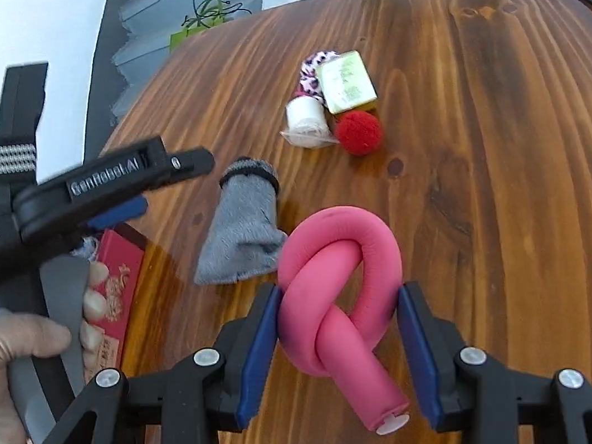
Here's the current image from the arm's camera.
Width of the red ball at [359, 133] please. I'd estimate 4.3 centimetres.
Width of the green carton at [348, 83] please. I'd estimate 4.6 centimetres.
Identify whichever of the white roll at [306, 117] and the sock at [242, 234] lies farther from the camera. It would be the white roll.
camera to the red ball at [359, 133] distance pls Roughly 29.6 centimetres from the viewpoint.
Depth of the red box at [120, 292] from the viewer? It's roughly 29.1 centimetres from the lens.
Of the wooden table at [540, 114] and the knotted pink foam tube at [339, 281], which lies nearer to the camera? Closer: the knotted pink foam tube
